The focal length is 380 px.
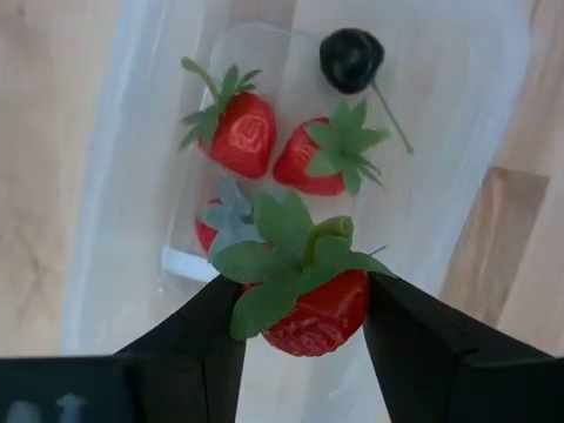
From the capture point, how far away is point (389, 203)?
0.584 ft

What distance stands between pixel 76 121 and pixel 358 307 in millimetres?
148

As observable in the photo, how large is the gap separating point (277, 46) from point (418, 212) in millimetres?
98

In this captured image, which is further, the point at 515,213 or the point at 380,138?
the point at 515,213

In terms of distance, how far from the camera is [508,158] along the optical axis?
0.175m

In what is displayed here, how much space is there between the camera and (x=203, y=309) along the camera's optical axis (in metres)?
0.076

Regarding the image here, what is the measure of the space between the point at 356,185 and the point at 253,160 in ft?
0.134

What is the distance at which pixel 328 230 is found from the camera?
0.312 feet

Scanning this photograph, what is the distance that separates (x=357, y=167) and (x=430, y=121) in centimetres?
4.9

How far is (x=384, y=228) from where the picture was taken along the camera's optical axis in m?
0.180

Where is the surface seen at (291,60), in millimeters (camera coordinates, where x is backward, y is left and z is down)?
(-164, -4, -65)

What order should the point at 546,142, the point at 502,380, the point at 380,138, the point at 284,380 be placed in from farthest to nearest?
1. the point at 284,380
2. the point at 546,142
3. the point at 380,138
4. the point at 502,380

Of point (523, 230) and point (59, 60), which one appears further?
point (523, 230)

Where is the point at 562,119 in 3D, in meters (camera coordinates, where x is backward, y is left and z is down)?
(-0.172, -0.124, -0.041)

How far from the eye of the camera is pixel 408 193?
177 mm

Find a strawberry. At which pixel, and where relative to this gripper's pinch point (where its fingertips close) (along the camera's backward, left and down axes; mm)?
[316, 308], offset (23, -2, 2)

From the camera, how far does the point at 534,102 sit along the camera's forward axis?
17.0 cm

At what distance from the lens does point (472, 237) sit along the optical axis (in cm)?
18.3
